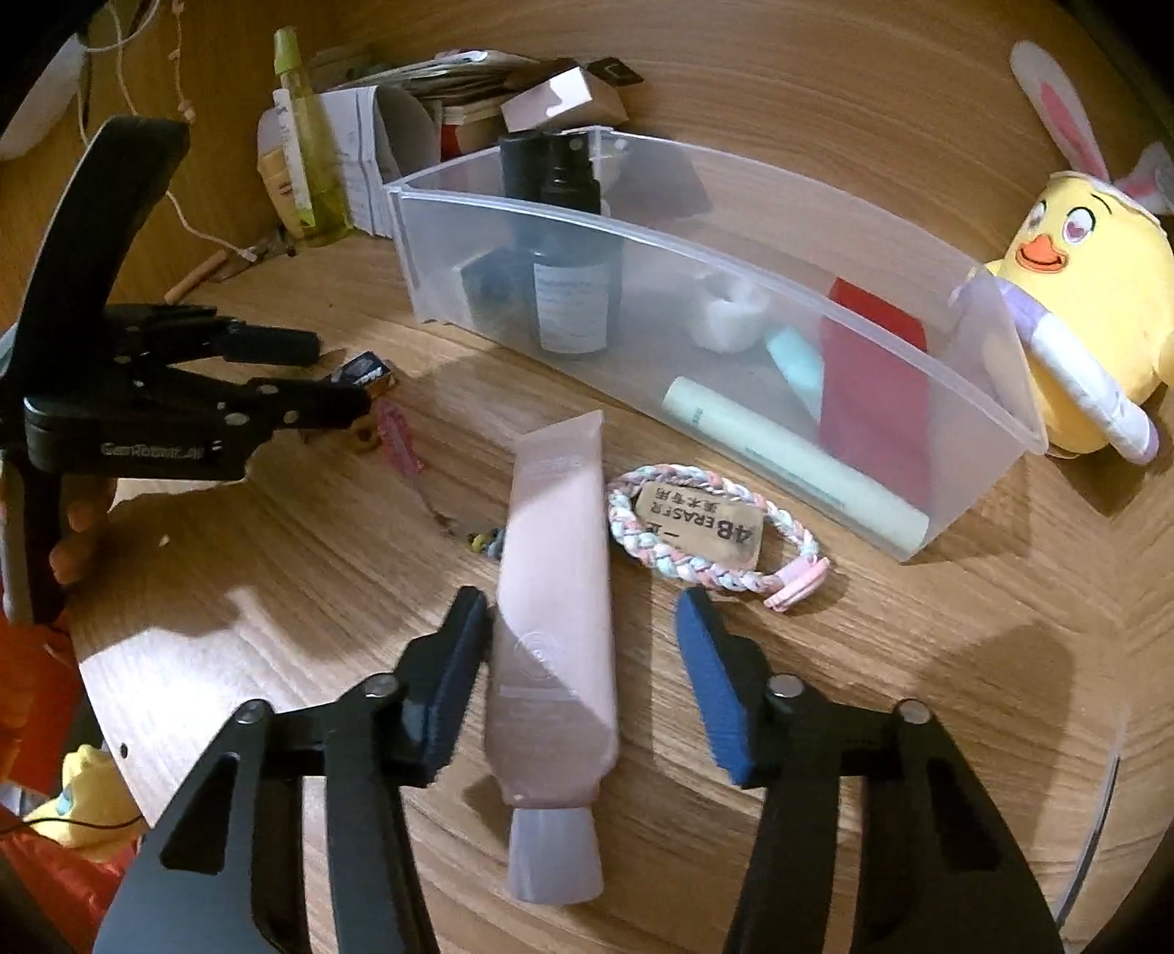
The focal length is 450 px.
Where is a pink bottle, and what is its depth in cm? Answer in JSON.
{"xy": [552, 723], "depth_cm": 9.1}
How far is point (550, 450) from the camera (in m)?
0.15
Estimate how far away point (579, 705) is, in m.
0.09
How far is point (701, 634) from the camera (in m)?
0.09
